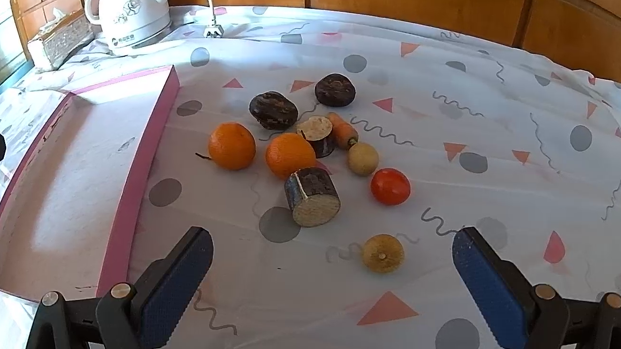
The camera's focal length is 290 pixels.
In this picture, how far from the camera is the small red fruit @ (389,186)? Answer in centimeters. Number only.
21.4
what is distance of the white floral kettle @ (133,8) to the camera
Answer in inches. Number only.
15.9
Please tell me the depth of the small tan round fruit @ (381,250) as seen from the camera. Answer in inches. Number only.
6.7
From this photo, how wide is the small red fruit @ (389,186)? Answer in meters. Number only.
0.031
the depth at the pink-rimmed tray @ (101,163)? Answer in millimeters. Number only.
230
